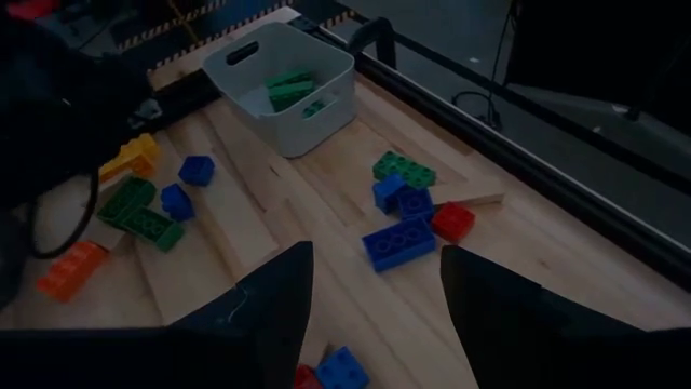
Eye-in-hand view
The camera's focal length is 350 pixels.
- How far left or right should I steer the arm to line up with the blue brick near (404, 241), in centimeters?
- Right: 4.3 cm.
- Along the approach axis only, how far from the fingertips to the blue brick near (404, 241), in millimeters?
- 205 mm.
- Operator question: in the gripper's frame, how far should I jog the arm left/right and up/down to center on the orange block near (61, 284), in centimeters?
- Left: 31.9 cm, down: 16.4 cm.
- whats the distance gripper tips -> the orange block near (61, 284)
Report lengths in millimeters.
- 420 mm.
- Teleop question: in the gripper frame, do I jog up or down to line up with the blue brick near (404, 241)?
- Down.
